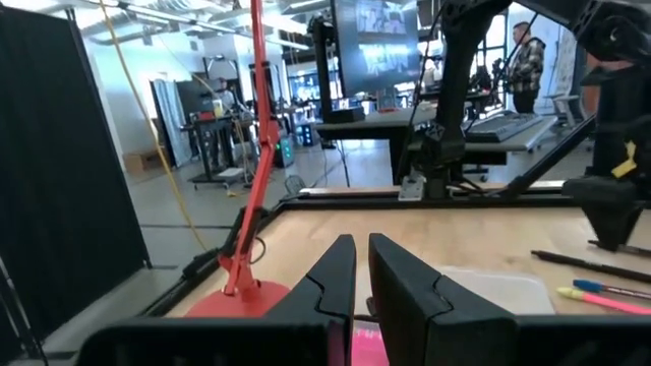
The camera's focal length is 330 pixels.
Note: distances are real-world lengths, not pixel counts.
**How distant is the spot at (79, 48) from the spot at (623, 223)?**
281.9 centimeters

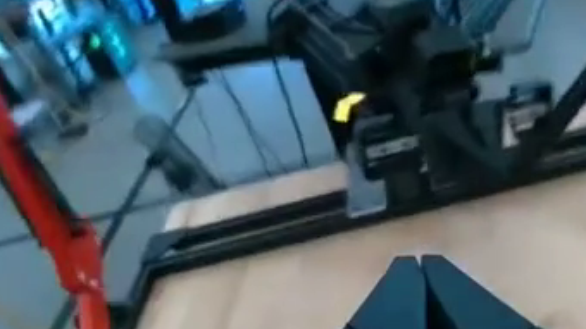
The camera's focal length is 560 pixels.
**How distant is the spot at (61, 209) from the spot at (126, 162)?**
337.7 centimeters

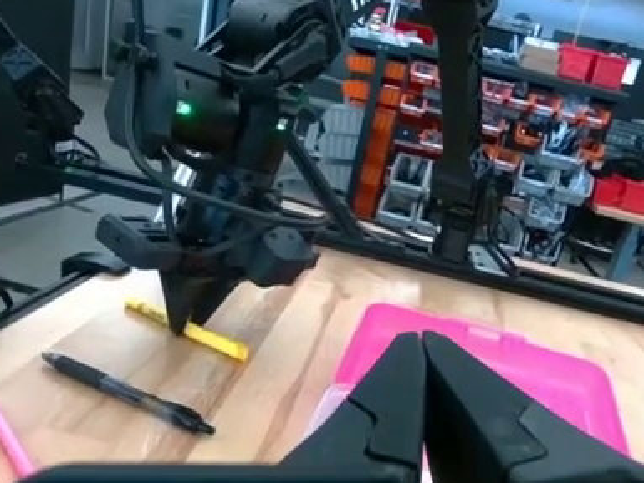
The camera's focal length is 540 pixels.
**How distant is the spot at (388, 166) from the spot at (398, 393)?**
251.9 centimeters

